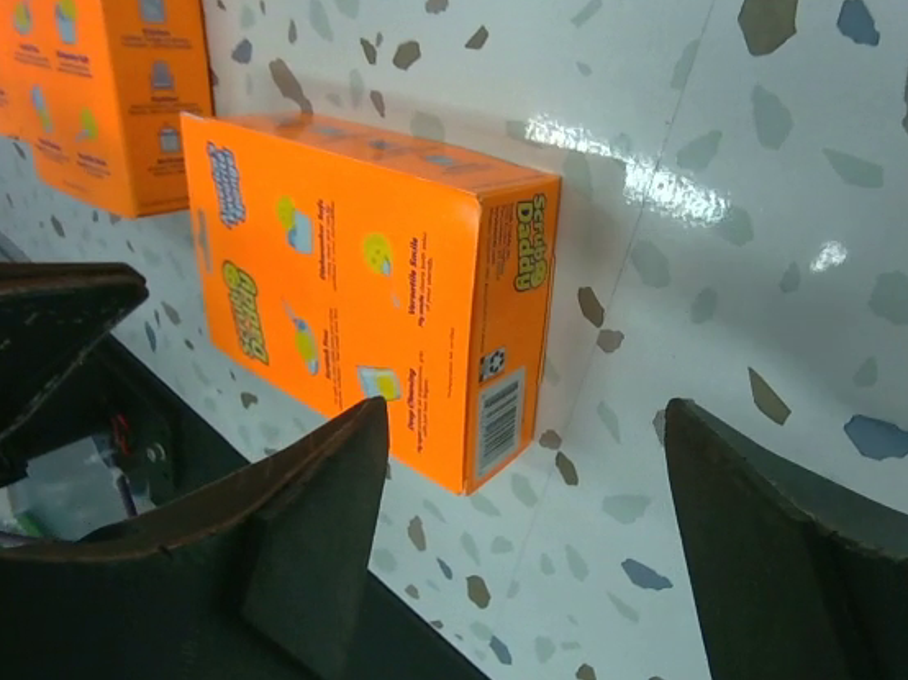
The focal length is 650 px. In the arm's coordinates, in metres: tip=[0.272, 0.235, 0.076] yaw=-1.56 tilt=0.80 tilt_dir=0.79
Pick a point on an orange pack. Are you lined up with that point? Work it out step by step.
Orange pack: at (377, 261)
Going straight down, the gripper lands at: (654, 333)
Error right in the image ≈ -0.074 m
Error up in the image ≈ 0.022 m
Image right, in the arm's axes = (cos(yaw), sin(yaw)) = (cos(-1.56), sin(-1.56)) = (0.011, -1.000)
Image up, in the arm's axes = (-sin(yaw), cos(yaw)) = (1.000, 0.011)
Move = error right × image right + error up × image up = -0.074 × (0.011, -1.000) + 0.022 × (1.000, 0.011) = (0.021, 0.074) m
Target = tip + move = (0.272, 0.235) + (0.021, 0.074) = (0.293, 0.309) m
Distance to move = √(0.021² + 0.074²) = 0.077 m
Lined up (within 0.02 m)? 0.077 ≥ 0.02, so no
